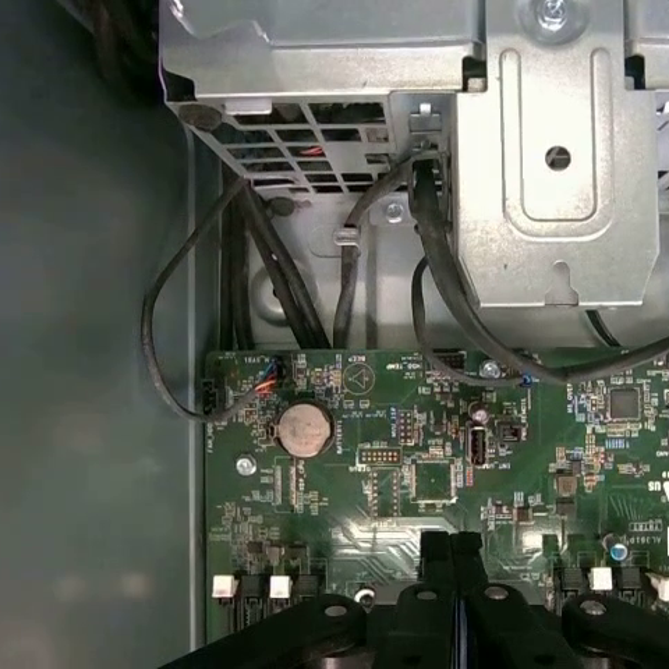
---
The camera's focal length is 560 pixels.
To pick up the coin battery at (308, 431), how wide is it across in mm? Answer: About 22 millimeters.
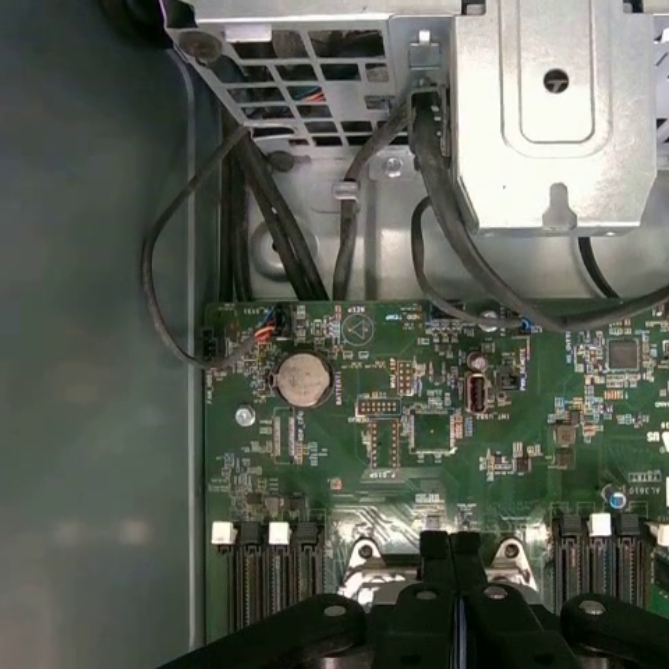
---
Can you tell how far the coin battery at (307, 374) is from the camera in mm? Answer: About 208 millimeters.
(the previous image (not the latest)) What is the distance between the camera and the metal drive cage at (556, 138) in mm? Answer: About 132 millimeters.
